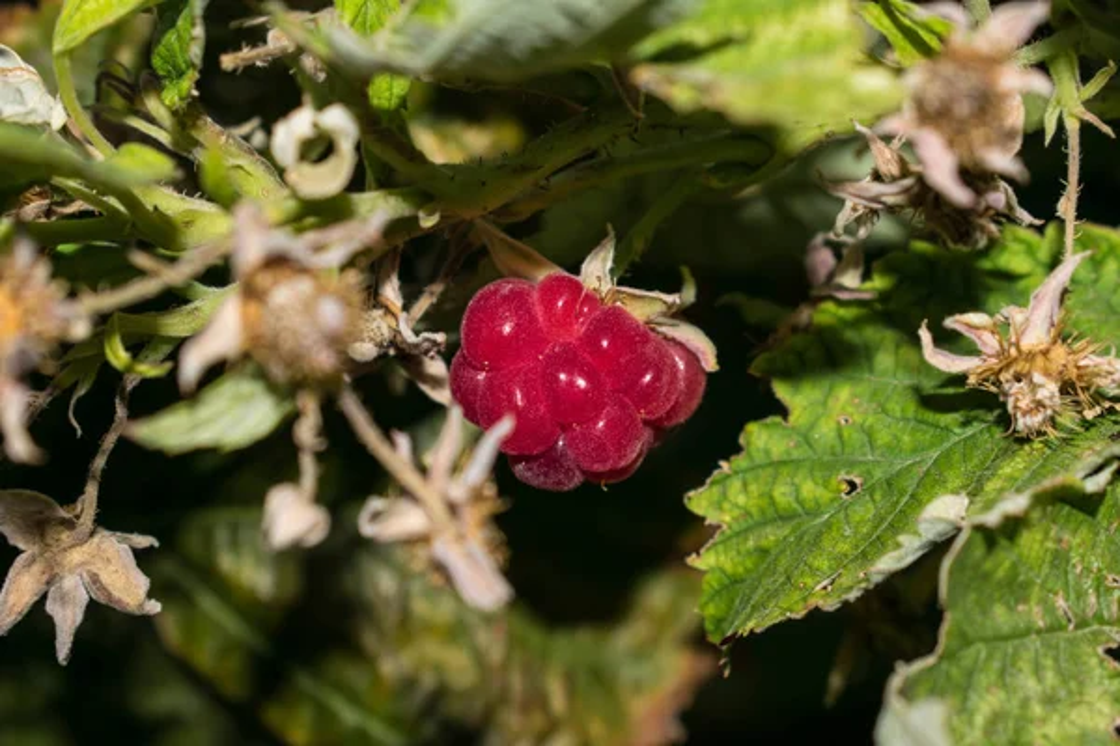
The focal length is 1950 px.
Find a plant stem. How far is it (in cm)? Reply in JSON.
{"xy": [101, 461], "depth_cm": 14.6}
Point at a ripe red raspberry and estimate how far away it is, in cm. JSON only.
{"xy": [570, 381], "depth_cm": 14.4}
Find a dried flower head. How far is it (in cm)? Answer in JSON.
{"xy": [288, 304], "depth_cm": 12.1}
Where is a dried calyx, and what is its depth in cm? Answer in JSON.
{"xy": [923, 200], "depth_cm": 14.5}
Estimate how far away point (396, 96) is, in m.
0.139
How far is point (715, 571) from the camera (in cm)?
16.8
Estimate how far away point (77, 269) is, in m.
0.145
